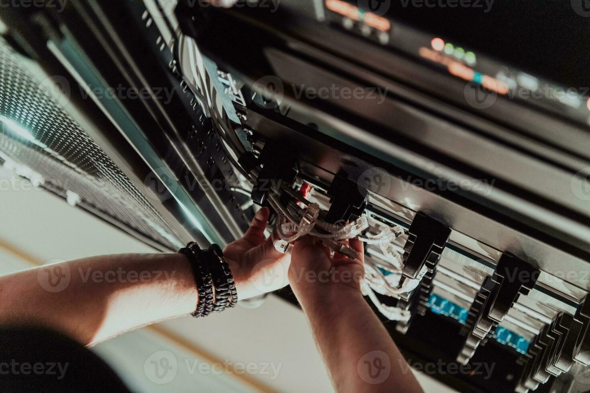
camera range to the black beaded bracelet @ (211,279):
0.422 m
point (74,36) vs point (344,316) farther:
Point (344,316)
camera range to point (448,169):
0.282 m
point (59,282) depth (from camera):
0.377 m
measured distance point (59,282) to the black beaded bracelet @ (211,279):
0.122 m
